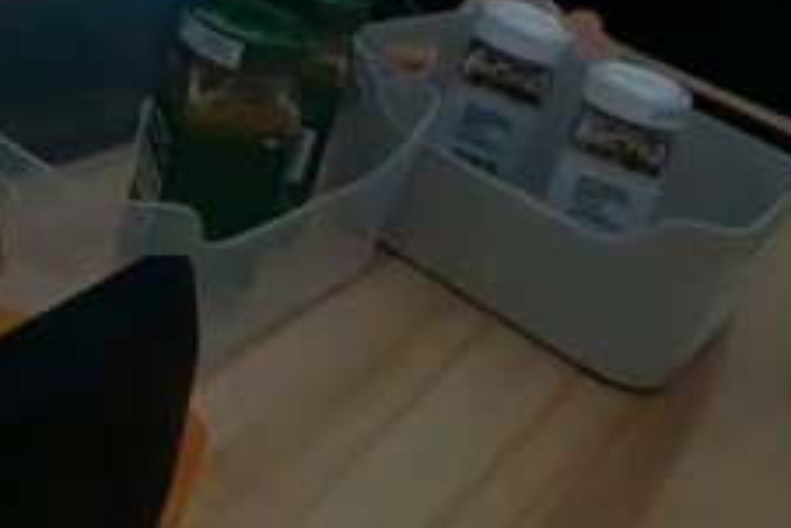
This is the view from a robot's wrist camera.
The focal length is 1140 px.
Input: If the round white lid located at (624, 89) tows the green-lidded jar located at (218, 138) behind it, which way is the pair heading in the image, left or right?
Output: right
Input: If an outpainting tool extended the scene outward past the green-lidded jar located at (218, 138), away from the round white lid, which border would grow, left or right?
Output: left
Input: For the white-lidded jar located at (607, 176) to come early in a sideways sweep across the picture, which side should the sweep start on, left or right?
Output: right
